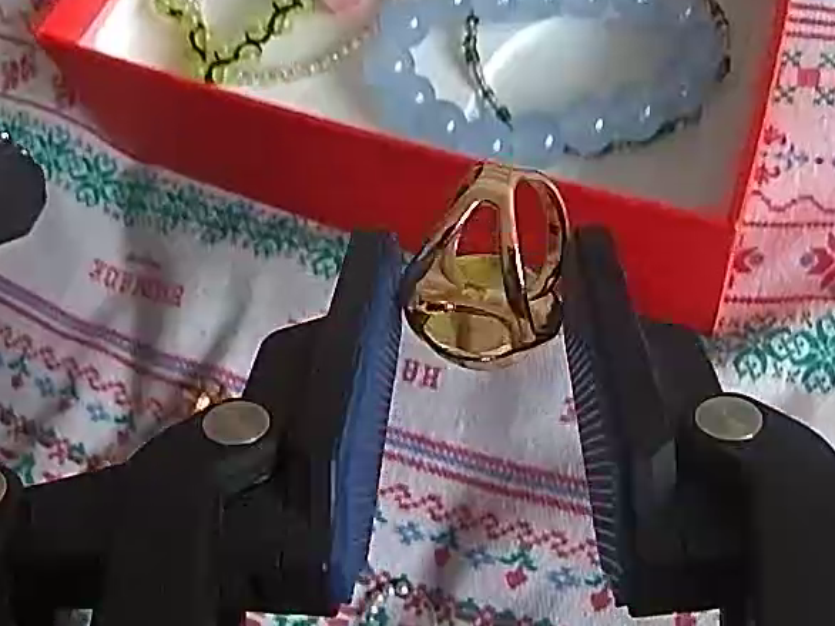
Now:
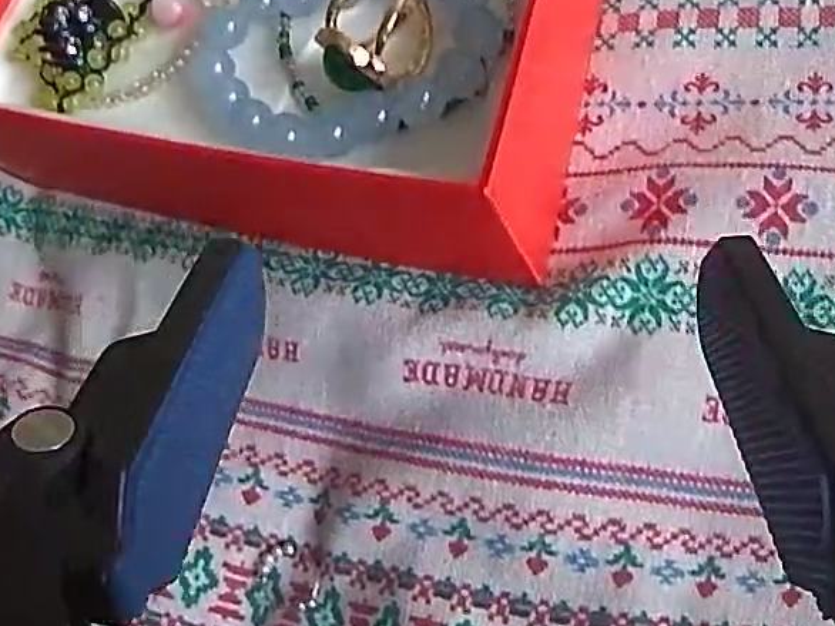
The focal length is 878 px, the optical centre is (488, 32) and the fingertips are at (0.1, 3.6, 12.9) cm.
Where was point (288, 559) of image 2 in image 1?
[399, 600]
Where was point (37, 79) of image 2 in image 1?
[180, 39]
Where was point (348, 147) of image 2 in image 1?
[556, 160]
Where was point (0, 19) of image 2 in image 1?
out of view
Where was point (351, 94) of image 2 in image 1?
[550, 108]
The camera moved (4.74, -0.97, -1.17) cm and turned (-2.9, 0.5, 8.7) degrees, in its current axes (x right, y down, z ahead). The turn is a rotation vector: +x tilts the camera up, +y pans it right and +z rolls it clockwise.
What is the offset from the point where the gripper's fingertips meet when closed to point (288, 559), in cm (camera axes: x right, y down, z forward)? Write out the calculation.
Match in image 1: (399, 600)
Lens distortion: too large to triangulate
Depth by eye ~ 18.6 cm
Right of the camera ~ -5.0 cm
Down from the camera ~ 13.1 cm
Offset = (right, down, depth) - fingertips = (-5.0, 13.1, 18.6) - (0.1, 3.6, 12.9) = (-5.1, 9.5, 5.7) cm
Would the fingertips close on that exact spot? no
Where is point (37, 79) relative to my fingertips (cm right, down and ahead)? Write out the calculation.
Match in image 1: (180, 39)
Lens distortion: too large to triangulate
Depth by eye ~ 23.8 cm
Right of the camera ~ -13.5 cm
Down from the camera ~ 1.4 cm
Offset = (right, down, depth) - fingertips = (-13.5, 1.4, 23.8) - (0.1, 3.6, 12.9) = (-13.6, -2.2, 10.9) cm
Would the fingertips close on that exact spot? no
